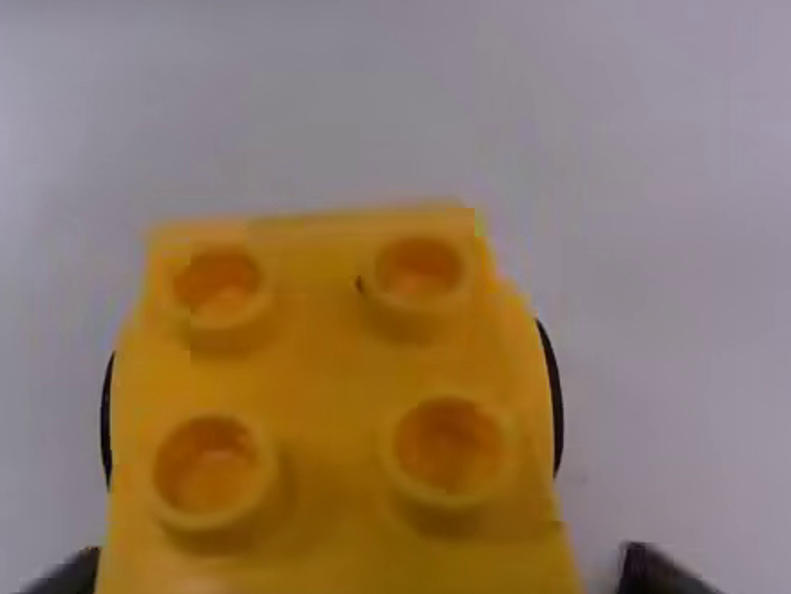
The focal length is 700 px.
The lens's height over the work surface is 10 centimetres.
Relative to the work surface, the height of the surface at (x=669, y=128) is 0 centimetres.
